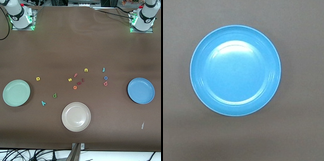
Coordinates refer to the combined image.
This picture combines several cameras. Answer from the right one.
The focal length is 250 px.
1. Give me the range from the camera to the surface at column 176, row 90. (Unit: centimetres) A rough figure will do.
I'd estimate 55 centimetres.
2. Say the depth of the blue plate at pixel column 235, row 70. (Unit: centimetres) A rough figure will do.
Looks like 56 centimetres.
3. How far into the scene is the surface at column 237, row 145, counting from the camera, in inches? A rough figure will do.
It's 23 inches away.
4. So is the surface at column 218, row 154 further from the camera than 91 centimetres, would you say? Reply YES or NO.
NO
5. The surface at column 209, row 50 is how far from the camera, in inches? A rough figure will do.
It's roughly 21 inches from the lens.
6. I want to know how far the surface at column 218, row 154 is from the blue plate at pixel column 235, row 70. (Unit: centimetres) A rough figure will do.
Somewhere around 20 centimetres.
